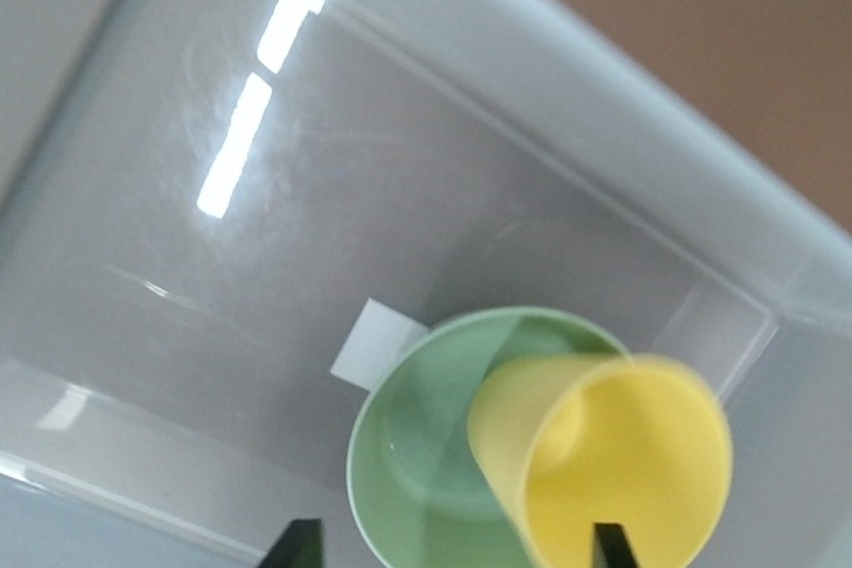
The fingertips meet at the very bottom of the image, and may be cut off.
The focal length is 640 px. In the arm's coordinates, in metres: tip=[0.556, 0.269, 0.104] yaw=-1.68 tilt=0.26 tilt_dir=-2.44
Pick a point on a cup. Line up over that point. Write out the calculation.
Cup: pixel (615, 456)
Going straight down, the gripper lands at: (421, 385)
Gap right in the picture ≈ 0.074 m
Gap up in the picture ≈ -0.025 m
Picture right, in the arm's axes = (cos(yaw), sin(yaw)) = (cos(-1.68), sin(-1.68)) = (-0.109, -0.994)
Picture up, in the arm's axes = (-sin(yaw), cos(yaw)) = (0.994, -0.109)
Move = gap right × picture right + gap up × picture up = 0.074 × (-0.109, -0.994) + (-0.025) × (0.994, -0.109) = (-0.033, -0.071) m
Goal = tip + move = (0.556, 0.269) + (-0.033, -0.071) = (0.523, 0.198) m
Length of the move = √((-0.033)² + (-0.071)²) = 0.078 m
Lined up already (within 0.02 m)? 0.078 ≥ 0.02, so no
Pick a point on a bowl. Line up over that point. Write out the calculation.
Bowl: pixel (429, 466)
Going straight down, the gripper lands at: (421, 385)
Gap right in the picture ≈ 0.001 m
Gap up in the picture ≈ -0.039 m
Picture right, in the arm's axes = (cos(yaw), sin(yaw)) = (cos(-1.68), sin(-1.68)) = (-0.109, -0.994)
Picture up, in the arm's axes = (-sin(yaw), cos(yaw)) = (0.994, -0.109)
Move = gap right × picture right + gap up × picture up = 0.001 × (-0.109, -0.994) + (-0.039) × (0.994, -0.109) = (-0.039, 0.003) m
Goal = tip + move = (0.556, 0.269) + (-0.039, 0.003) = (0.517, 0.272) m
Length of the move = √((-0.039)² + 0.003²) = 0.039 m
Lined up already (within 0.02 m)? 0.039 ≥ 0.02, so no
